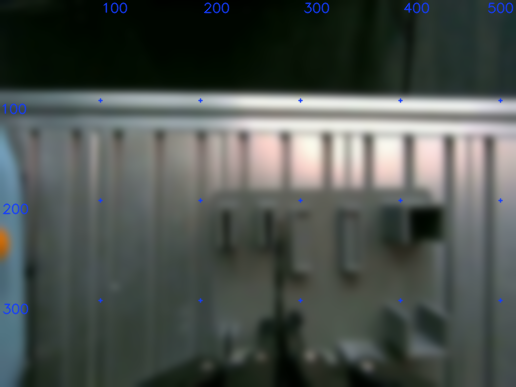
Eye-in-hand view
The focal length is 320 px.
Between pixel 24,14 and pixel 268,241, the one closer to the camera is pixel 268,241.
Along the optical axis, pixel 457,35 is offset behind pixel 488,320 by 84.8 centimetres.
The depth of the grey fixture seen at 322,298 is 29.4 centimetres.
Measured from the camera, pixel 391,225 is 28.1 centimetres away.
